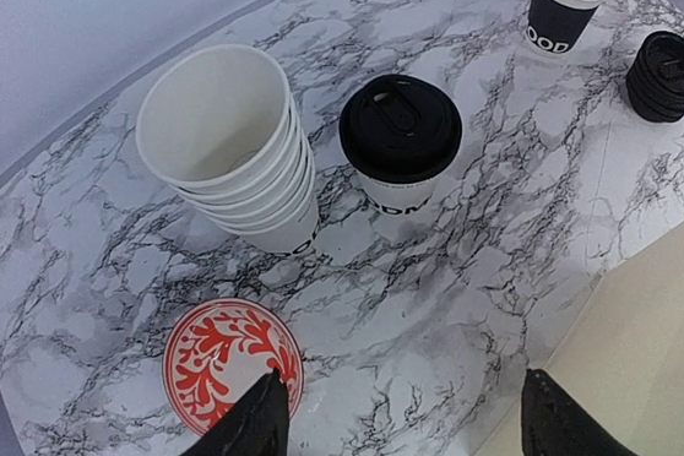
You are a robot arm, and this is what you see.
Q: Estimate the straight-line distance from the gripper tips to the lid located at (401, 129).
A: 210mm
Q: Estimate the straight-line distance from the gripper tips to the red patterned bowl located at (229, 342).
A: 274mm
